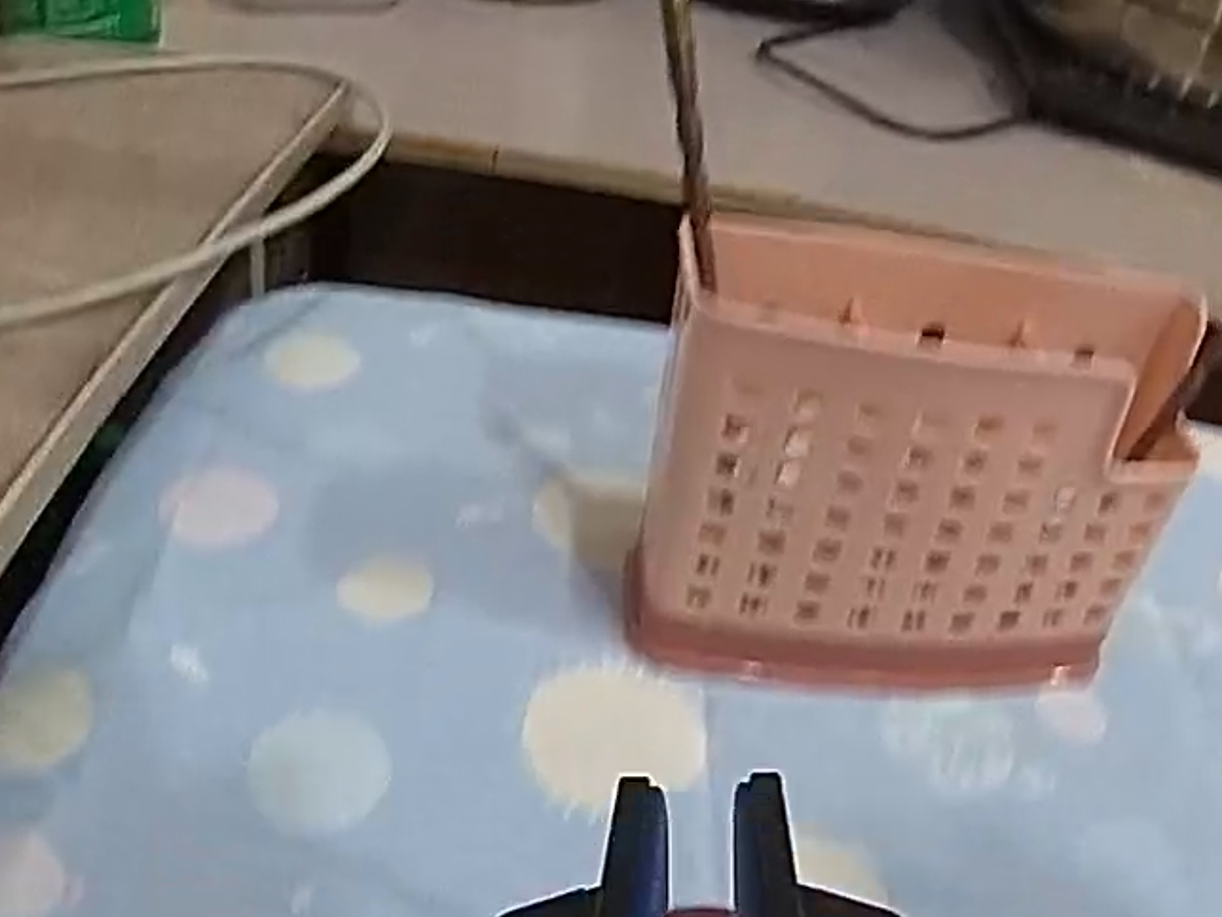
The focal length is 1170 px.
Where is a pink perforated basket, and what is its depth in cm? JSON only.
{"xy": [900, 485], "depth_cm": 36.7}
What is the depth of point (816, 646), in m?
0.41
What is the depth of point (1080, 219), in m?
0.71
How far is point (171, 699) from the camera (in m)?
0.36
